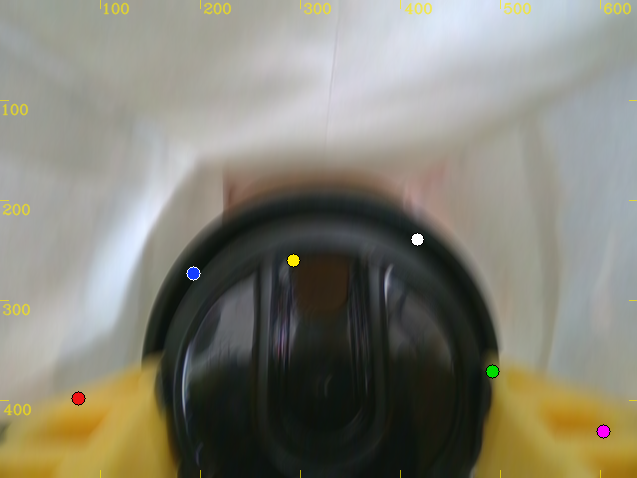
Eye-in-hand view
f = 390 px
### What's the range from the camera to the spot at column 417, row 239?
about 0.096 meters

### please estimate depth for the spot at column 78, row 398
about 0.074 meters

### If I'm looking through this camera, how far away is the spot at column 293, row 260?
about 0.087 meters

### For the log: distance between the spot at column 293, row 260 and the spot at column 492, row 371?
about 0.049 meters

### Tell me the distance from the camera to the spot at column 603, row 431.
about 0.067 meters

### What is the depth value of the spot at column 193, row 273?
about 0.096 meters

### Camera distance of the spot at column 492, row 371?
about 0.083 meters

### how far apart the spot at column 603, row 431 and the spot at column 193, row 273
about 0.088 meters

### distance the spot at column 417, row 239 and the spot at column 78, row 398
about 0.080 meters

